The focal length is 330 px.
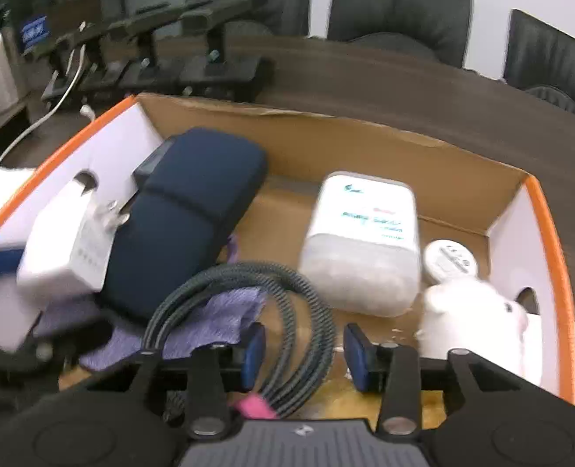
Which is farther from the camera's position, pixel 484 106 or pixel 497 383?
pixel 484 106

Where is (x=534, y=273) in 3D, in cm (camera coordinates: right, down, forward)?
(13.6, 2.0, 14.2)

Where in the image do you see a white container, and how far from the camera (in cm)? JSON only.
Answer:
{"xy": [361, 243], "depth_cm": 16.7}

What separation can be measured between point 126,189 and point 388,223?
20.2cm

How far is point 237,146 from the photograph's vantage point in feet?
0.685

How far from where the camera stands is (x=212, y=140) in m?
0.209

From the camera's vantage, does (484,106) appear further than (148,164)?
Yes

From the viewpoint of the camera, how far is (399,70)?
486mm

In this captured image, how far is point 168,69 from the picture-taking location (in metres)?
0.364

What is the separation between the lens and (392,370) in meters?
0.079

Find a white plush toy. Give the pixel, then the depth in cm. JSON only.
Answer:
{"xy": [476, 313], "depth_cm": 12.9}

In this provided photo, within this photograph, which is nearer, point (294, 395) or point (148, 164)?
point (294, 395)

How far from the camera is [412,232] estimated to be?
0.570 feet

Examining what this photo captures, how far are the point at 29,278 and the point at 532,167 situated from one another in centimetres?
47.9

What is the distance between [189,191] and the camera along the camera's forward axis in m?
0.184

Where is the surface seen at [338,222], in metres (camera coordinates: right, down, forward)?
(0.028, -0.006, 0.176)

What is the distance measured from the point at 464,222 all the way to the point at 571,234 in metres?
0.153

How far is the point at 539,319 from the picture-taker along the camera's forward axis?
0.406 ft

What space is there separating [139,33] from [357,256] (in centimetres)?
35.1

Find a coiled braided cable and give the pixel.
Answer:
[299, 309]
